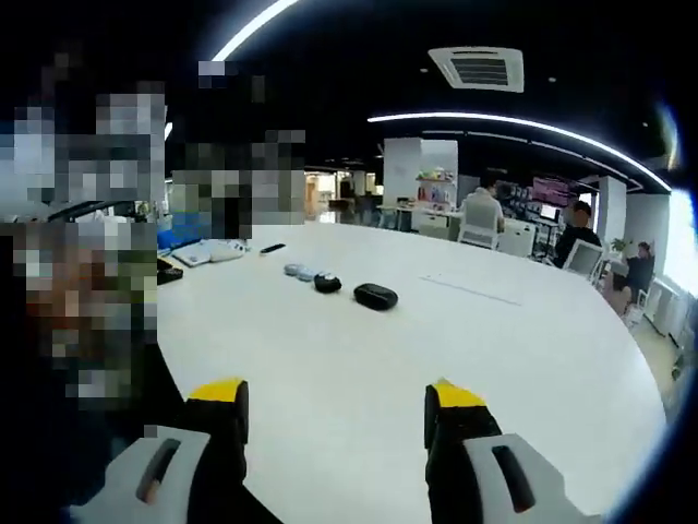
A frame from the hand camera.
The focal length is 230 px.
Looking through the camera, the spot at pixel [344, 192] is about 565 centimetres away.
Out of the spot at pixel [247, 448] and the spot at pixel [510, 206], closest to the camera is the spot at pixel [247, 448].
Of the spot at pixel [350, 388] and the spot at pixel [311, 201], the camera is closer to the spot at pixel [350, 388].
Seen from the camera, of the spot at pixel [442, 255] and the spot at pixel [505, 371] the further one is the spot at pixel [442, 255].
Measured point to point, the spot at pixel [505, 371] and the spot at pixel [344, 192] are 586 centimetres apart.
